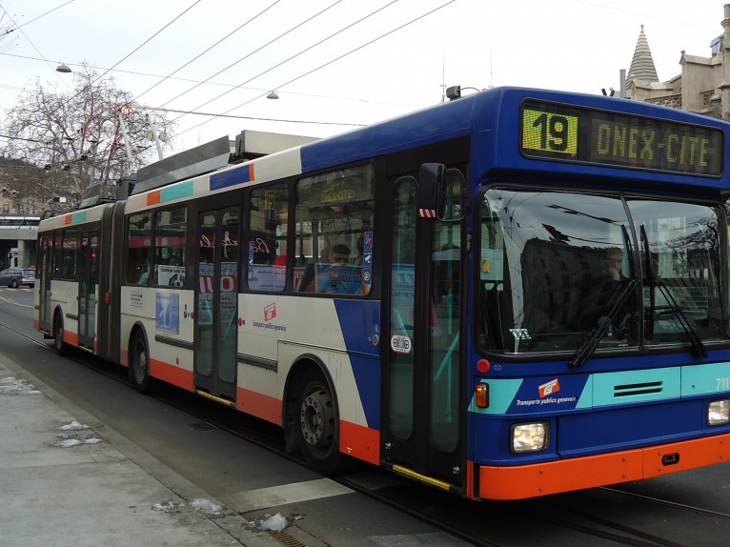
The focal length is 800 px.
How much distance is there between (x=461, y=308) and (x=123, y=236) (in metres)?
8.94

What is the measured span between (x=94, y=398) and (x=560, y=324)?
8.62 meters

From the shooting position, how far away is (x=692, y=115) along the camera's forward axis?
6090 millimetres

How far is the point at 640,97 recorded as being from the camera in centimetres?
5185

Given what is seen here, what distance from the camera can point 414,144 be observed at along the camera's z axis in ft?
19.7

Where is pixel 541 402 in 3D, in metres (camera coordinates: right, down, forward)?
(1.14, 0.83, 5.13)

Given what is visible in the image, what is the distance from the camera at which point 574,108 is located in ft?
17.9

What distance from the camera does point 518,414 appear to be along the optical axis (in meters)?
5.07

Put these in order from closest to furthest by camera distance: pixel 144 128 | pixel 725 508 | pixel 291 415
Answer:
pixel 725 508 → pixel 291 415 → pixel 144 128

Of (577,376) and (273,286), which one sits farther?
(273,286)

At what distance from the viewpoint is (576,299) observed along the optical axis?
5.29 m

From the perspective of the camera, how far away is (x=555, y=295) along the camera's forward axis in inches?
205

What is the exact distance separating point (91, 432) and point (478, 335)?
5.47 m

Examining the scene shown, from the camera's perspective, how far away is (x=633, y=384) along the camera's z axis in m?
5.47

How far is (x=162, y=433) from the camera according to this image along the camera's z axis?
31.2ft

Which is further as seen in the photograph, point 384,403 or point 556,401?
point 384,403

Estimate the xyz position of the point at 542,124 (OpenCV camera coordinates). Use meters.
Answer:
(1.19, -1.00, 5.32)

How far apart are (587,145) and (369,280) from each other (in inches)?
80.0

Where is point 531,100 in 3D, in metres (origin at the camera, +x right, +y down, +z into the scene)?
(1.11, -1.15, 5.28)

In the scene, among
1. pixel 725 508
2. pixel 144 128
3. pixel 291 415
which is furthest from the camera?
pixel 144 128

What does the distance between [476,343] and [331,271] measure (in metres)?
2.25

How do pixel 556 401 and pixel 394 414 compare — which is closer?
pixel 556 401

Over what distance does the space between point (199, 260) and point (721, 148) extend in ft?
20.4
